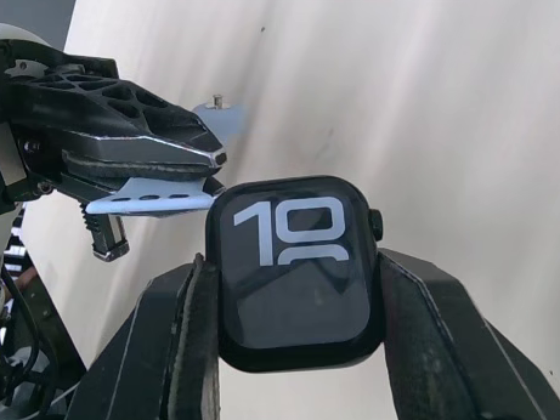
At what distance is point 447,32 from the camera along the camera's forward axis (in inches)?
7.04

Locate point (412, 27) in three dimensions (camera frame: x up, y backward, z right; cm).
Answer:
(7.0, -19.1, 5.0)

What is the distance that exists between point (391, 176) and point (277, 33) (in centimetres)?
11.4

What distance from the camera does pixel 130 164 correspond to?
12.0 centimetres

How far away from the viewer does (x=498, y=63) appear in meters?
0.163

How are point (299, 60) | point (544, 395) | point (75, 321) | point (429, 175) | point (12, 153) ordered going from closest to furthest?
1. point (544, 395)
2. point (12, 153)
3. point (429, 175)
4. point (299, 60)
5. point (75, 321)

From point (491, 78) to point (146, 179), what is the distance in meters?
0.116

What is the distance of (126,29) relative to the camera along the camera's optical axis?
0.422 metres

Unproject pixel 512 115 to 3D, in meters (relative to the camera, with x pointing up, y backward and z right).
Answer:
(0.029, -0.157, 0.072)

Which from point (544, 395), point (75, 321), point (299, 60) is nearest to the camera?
point (544, 395)

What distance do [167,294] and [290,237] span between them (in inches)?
1.13

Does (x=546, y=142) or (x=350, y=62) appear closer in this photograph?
(x=546, y=142)

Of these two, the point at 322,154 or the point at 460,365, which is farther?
the point at 322,154

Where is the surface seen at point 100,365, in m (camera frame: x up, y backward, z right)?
(-0.021, -0.063, -0.024)

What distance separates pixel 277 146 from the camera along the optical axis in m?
0.240

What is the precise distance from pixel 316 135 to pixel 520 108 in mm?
87

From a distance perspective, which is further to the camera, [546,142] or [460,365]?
[546,142]

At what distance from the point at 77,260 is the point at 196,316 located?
37.8 centimetres

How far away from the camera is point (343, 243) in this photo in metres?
0.097

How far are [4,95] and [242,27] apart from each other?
17.7cm

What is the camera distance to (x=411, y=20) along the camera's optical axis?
0.630 feet

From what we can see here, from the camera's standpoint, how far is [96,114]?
121 mm

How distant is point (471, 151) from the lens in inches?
6.49
